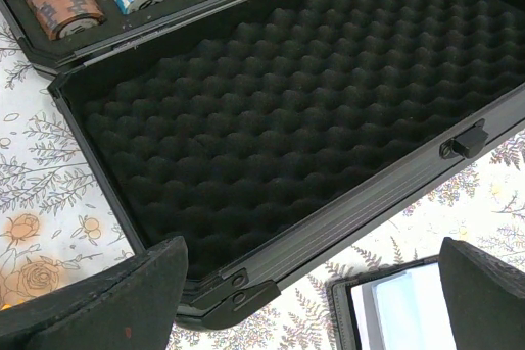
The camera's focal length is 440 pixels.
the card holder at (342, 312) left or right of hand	Right
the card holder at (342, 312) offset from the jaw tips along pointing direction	9.0 cm
